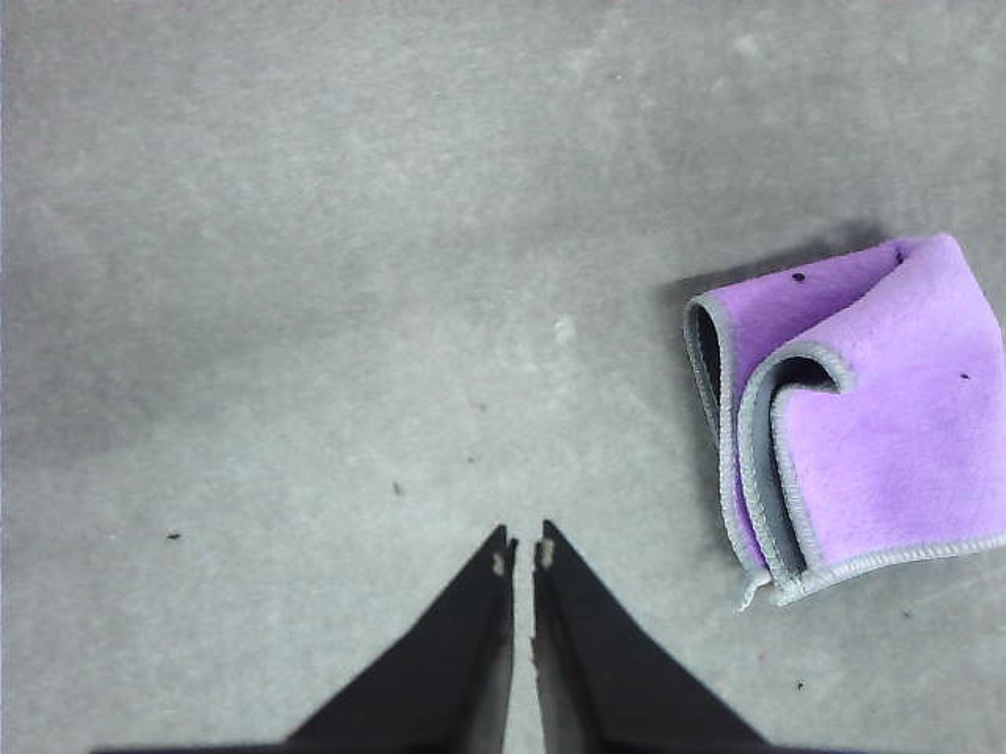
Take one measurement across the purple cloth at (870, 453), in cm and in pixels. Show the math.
True span ≈ 12.3 cm
Opposite edges: (819, 263), (899, 561)
Span in the image = √((899 - 819)² + (561 - 263)²) = 309 px
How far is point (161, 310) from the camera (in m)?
0.243
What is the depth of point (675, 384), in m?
0.286
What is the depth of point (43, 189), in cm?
23.7
